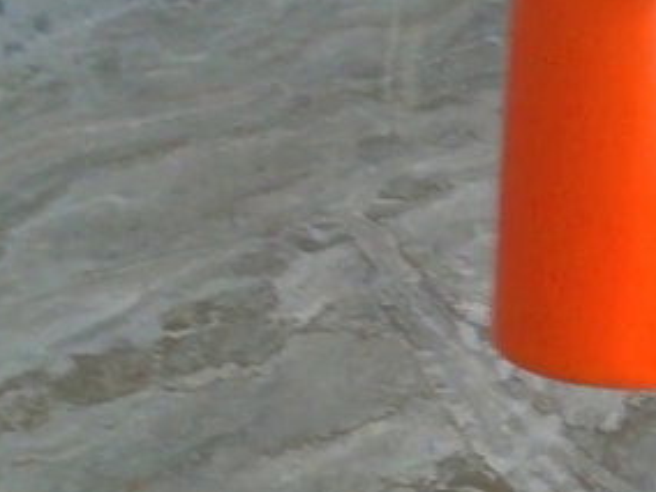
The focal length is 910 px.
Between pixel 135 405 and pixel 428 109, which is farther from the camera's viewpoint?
pixel 428 109

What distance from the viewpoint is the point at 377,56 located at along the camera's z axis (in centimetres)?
56.3

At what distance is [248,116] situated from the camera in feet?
1.659

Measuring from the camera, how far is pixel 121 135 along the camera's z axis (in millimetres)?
485

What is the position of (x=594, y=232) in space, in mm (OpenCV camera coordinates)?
(51, -3, 170)

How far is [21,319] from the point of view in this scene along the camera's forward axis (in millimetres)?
387

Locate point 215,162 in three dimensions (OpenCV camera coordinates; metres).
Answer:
(-0.053, -0.041, 0.473)

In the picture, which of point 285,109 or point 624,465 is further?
point 285,109

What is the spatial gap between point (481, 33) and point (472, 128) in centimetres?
11.3

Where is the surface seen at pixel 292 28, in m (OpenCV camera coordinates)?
(-0.020, -0.133, 0.579)

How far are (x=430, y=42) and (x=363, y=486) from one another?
13.22 inches

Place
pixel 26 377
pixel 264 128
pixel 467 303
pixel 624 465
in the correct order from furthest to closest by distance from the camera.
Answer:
pixel 264 128 > pixel 467 303 > pixel 26 377 > pixel 624 465

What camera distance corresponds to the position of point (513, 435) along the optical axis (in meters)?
0.349

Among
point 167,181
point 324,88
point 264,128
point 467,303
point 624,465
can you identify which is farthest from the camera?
point 324,88

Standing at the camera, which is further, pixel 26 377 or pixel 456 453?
pixel 26 377

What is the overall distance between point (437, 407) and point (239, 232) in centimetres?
13.2

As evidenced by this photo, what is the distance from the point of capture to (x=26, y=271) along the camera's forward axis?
40.7 centimetres

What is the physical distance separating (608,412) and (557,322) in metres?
0.201

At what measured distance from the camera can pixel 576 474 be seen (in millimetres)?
335

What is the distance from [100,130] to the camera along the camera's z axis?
1.599 ft

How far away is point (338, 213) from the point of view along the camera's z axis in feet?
1.471

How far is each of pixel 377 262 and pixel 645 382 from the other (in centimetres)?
25.3

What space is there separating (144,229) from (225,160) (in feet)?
0.207
